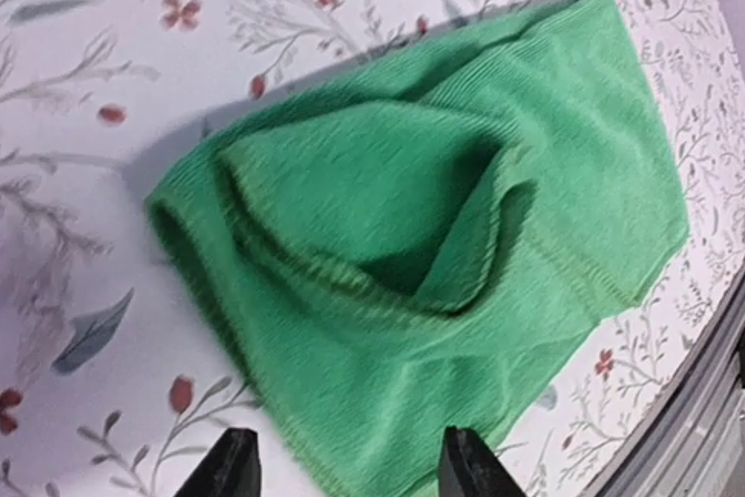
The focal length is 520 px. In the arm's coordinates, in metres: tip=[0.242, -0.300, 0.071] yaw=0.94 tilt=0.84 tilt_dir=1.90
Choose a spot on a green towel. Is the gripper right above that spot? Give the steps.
Green towel: pixel (400, 241)
Spot straight below the gripper: (235, 396)
Gap right in the image: about 0.046 m
Gap up in the image: about 0.049 m
Image right, in the arm's axes = (cos(yaw), sin(yaw)) = (cos(0.94), sin(0.94)) = (0.590, 0.808)
Image up, in the arm's axes = (-sin(yaw), cos(yaw)) = (-0.808, 0.590)
Move = gap right * image right + gap up * image up = 0.046 * (0.590, 0.808) + 0.049 * (-0.808, 0.590) = (-0.012, 0.066) m
Goal = tip + move = (0.242, -0.300) + (-0.012, 0.066) = (0.230, -0.234) m
Length of the move = sqrt((-0.012)^2 + 0.066^2) = 0.067 m
Lined up (within 0.02 m)? 0.067 >= 0.02, so no
